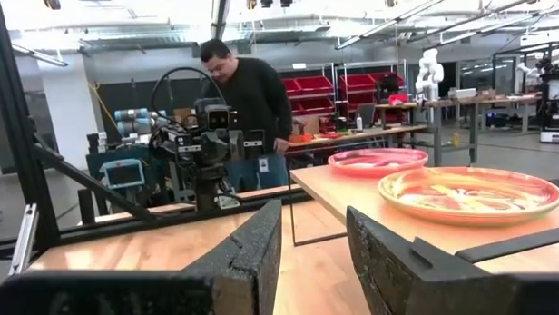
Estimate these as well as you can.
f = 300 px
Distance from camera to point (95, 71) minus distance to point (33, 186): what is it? 3.8 m
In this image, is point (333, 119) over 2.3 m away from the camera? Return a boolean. True
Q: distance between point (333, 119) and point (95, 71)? 3.6 m
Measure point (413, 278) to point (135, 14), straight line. 4.8 m
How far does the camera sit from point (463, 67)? 4.8 m
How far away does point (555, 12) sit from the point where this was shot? 4.7 m
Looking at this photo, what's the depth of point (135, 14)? 3.9 m
